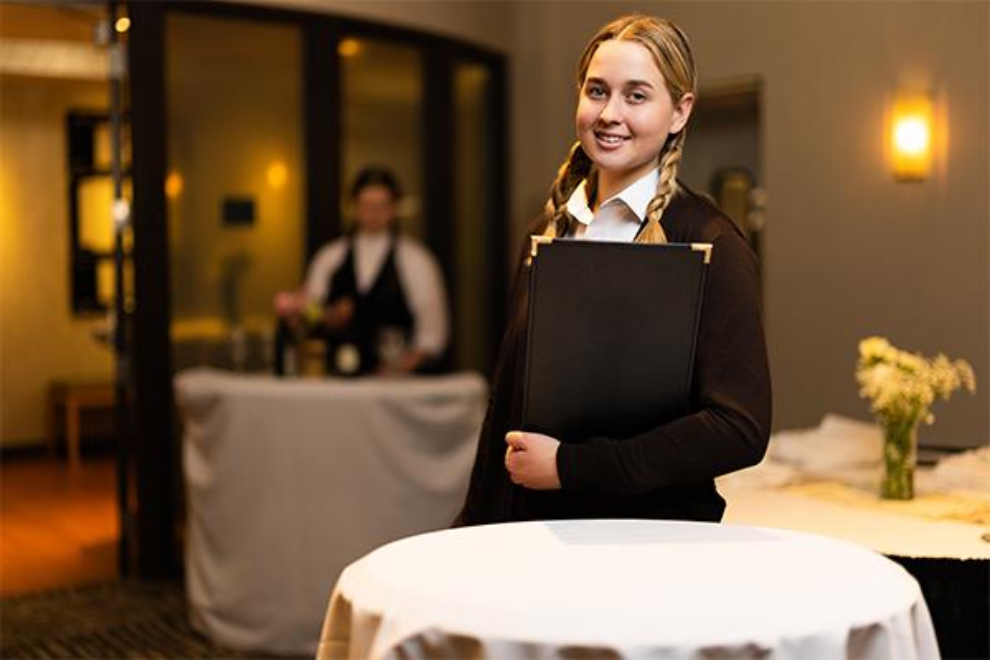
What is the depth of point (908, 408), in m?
2.979
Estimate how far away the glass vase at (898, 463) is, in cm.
298.2
